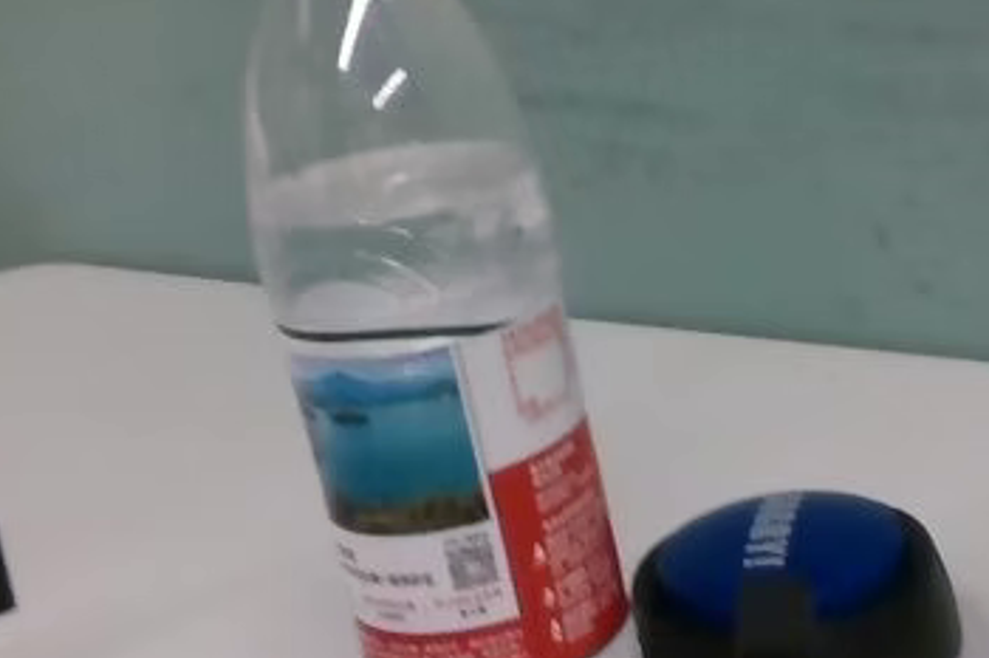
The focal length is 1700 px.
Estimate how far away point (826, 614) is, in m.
0.41
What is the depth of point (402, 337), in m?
0.35
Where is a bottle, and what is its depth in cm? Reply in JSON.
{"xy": [394, 184], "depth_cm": 34.9}
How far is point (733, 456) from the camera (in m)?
0.59
